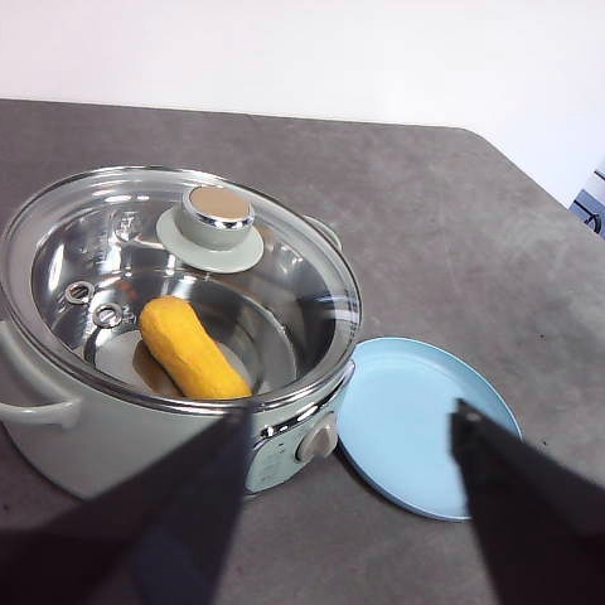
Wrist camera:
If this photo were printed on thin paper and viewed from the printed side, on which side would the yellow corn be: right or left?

left

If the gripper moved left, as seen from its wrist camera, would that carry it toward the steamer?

yes

